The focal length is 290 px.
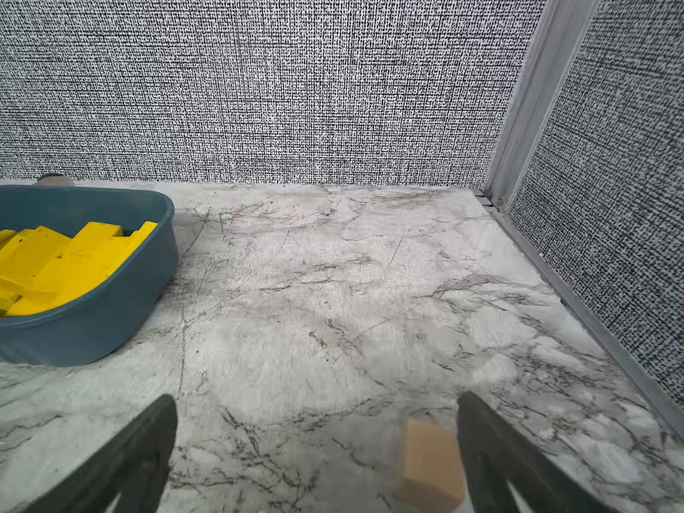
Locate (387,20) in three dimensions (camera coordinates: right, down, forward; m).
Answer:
(0.055, -0.269, 0.350)

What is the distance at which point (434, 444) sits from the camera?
161mm

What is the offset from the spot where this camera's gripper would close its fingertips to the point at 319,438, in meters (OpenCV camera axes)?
(-0.007, 0.060, 0.090)

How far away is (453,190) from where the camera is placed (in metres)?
0.46

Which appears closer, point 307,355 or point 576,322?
point 307,355

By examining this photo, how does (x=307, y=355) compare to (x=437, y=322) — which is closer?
(x=307, y=355)

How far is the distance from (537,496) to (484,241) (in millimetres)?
319

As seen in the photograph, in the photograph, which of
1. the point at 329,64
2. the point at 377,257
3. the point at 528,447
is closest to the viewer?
the point at 528,447

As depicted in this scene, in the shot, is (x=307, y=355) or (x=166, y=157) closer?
(x=307, y=355)

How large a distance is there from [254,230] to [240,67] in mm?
208

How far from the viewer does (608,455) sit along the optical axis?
0.20 meters

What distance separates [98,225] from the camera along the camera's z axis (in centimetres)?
25.9

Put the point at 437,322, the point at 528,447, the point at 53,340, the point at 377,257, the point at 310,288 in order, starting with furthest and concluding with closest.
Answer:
1. the point at 377,257
2. the point at 310,288
3. the point at 437,322
4. the point at 53,340
5. the point at 528,447

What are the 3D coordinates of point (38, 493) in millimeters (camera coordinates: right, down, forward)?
(-173, 126, 152)

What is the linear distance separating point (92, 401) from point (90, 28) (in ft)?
1.42

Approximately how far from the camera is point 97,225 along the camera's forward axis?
0.26 m

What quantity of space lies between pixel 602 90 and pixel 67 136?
72.2cm

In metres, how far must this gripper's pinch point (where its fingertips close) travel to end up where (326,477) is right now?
0.10

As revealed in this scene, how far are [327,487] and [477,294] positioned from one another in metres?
0.21

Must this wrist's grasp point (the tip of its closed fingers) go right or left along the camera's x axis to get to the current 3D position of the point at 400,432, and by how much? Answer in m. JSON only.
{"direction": "right", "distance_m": 0.045}

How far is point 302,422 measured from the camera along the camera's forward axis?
0.630 ft

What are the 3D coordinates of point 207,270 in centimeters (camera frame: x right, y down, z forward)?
(-14.3, 1.3, 29.4)

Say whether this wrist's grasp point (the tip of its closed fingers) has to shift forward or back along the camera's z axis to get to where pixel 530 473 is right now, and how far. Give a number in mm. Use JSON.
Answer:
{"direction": "back", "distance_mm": 24}

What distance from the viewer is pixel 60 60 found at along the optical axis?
0.36 metres

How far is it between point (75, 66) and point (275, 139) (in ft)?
0.94

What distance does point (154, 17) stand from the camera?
13.37 inches

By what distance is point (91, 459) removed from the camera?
0.203ft
